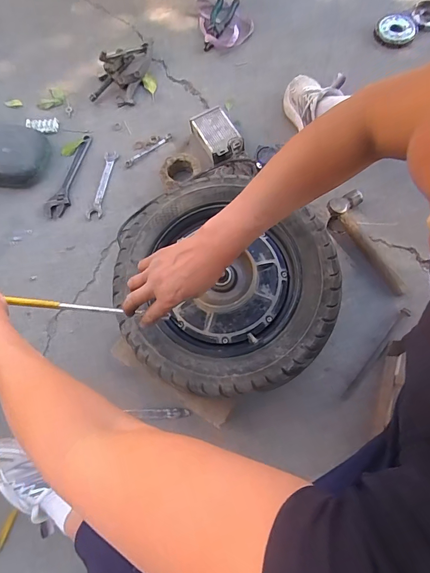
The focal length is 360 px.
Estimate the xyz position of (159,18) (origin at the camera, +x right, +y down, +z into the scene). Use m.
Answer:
(-0.164, -0.797, 1.073)

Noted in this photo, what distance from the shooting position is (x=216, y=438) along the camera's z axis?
0.685 metres

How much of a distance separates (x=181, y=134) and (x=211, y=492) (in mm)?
899

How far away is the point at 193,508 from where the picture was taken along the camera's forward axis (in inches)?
7.60

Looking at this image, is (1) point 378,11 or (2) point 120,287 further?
(1) point 378,11

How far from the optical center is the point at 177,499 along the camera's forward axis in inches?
7.81

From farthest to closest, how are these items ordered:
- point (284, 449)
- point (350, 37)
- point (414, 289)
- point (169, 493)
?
point (350, 37) → point (414, 289) → point (284, 449) → point (169, 493)

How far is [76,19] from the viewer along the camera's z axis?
1.104 metres

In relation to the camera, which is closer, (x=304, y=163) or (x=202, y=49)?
(x=304, y=163)

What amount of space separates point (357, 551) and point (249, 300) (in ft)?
1.536

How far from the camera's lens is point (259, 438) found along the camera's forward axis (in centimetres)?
68.7

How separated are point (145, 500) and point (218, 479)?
4.3 centimetres

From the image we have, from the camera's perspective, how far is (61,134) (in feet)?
3.154

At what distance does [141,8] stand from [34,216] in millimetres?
734

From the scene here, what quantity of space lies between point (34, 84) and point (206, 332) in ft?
3.118

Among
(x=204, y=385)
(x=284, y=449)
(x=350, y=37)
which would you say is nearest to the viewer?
(x=204, y=385)

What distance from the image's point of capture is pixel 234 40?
39.87 inches

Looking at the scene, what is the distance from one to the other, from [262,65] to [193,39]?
22.0cm

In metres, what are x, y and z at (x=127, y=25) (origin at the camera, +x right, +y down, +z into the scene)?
(-0.259, -0.776, 1.076)

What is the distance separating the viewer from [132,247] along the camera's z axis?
65.1 cm

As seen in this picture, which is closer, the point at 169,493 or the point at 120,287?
the point at 169,493

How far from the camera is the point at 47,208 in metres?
0.880

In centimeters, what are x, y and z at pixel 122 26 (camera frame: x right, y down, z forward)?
(-27.5, -77.5, 107.7)
